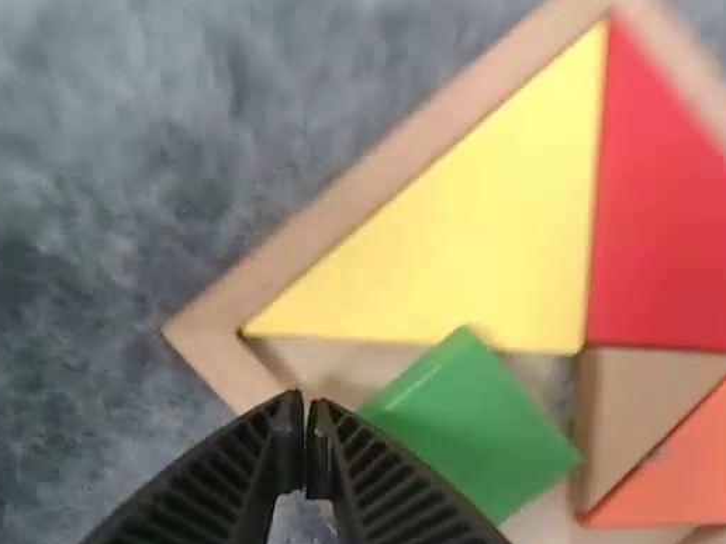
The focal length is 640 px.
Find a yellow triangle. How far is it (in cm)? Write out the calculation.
Position in the image: (479, 246)
Edges: (422, 174), (573, 352)
Apparent size = sqrt((573 - 422)^2 + (352 - 174)^2) = 233 px
Physical size: about 4.8 cm
Distance from the camera = focal length * physical size / apparent size = 640 * 4.8 / 233 = 13.2 cm
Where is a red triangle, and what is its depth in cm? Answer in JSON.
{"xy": [692, 256], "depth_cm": 13.4}
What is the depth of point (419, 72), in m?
0.136
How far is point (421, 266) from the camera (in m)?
0.130
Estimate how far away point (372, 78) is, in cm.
13.5
